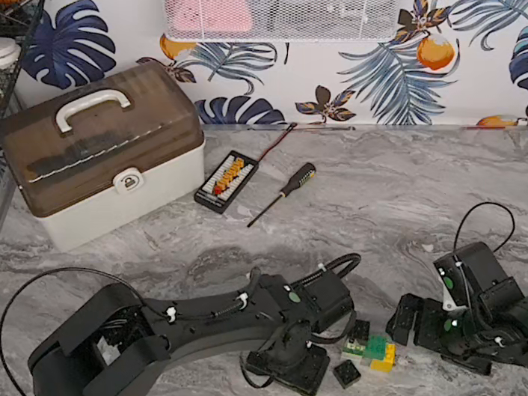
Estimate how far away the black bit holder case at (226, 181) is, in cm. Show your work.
Endpoints: (205, 206), (248, 156)
Physical span ≈ 13.9 cm
Apparent span = √((248 − 205)² + (206 − 156)²) = 66 px
Focal length ≈ 560 px
Depth = focal length × physical span / apparent span = 560 × 13.9 / 66 = 117.9 cm
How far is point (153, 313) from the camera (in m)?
0.504
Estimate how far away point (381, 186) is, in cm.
113.7
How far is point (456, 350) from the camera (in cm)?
69.8
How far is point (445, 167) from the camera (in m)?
1.171
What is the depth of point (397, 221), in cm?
108.5
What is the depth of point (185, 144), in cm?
100.4
